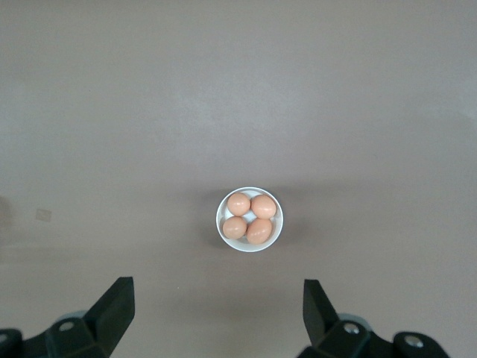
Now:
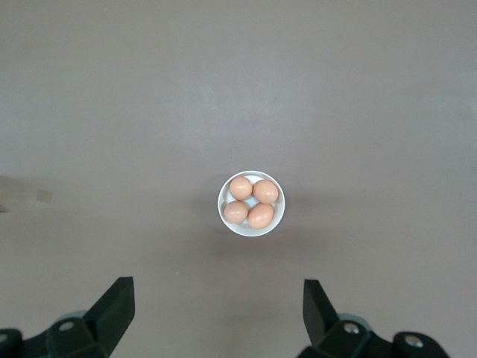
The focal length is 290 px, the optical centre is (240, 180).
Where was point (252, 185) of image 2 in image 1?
[249, 200]
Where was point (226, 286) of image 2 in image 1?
[227, 300]
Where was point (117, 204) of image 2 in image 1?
[116, 222]
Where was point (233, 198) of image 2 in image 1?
[231, 214]
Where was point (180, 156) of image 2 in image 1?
[177, 173]
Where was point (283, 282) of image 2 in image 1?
[283, 294]
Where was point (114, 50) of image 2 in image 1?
[108, 68]
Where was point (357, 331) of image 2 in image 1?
on the gripper
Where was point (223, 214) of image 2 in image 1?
[221, 230]
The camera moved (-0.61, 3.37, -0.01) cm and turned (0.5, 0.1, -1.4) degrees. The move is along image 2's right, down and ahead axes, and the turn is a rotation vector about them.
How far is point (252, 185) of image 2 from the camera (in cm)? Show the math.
In image 1: (249, 200)
Lens distortion: small
Without the rotation = (249, 200) rotated by (-0.5, -0.1, 1.4) degrees = (248, 203)
Disparity in y = 203 − 185 = 18 px
Pixels from centre = 203 − 180 = 23 px
Depth = (focal length × move down − pixels from centre × move ahead) / disparity = (290 × 3.37 − 23 × (-0.01)) / 18 = (977.3 − (-0.23)) / 18 = 977.53 / 18 = 54.3 cm
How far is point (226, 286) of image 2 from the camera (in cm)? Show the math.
In image 1: (227, 300)
Lens distortion: small
Without the rotation = (227, 300) rotated by (-0.5, -0.1, 1.4) degrees = (223, 303)
Disparity in y = 303 − 286 = 17 px
Pixels from centre = 303 − 180 = 123 px
Depth = (focal length × move down − pixels from centre × move ahead) / disparity = (290 × 3.37 − 123 × (-0.01)) / 17 = (977.3 − (-1.23)) / 17 = 978.53 / 17 = 57.6 cm
